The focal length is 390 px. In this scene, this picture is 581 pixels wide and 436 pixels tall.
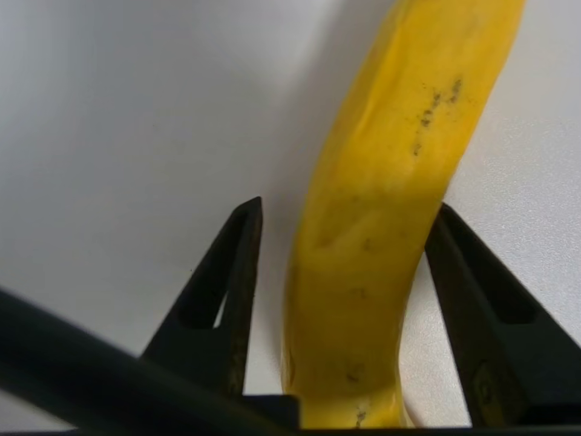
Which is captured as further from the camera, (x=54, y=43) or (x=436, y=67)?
(x=54, y=43)

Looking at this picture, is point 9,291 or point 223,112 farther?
point 9,291

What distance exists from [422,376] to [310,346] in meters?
0.06

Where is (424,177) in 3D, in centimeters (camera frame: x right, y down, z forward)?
(3.5, -1.1, 9.9)

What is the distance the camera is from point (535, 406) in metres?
0.07

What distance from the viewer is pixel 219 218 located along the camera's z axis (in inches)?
5.52

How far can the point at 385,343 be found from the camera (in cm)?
10.7

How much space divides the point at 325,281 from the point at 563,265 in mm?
86

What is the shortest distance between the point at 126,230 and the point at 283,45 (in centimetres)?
8.6

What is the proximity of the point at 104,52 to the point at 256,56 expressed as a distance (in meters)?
0.05

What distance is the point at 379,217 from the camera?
100 millimetres

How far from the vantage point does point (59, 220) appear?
0.15 m

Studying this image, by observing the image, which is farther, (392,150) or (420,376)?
(420,376)

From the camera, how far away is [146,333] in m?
0.15

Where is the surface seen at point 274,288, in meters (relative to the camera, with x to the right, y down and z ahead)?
(-0.006, 0.025, 0.142)

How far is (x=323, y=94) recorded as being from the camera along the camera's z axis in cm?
12.9

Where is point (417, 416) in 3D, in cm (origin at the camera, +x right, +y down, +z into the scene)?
(4.8, 7.4, 14.4)

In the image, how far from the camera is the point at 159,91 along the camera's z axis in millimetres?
135

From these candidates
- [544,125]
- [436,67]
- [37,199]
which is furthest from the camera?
[37,199]

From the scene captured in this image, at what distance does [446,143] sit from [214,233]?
0.275 feet

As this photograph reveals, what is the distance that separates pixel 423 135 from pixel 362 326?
0.05 metres

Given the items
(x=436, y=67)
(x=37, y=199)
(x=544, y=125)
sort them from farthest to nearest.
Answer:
1. (x=37, y=199)
2. (x=544, y=125)
3. (x=436, y=67)

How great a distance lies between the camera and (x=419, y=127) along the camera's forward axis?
0.09 metres
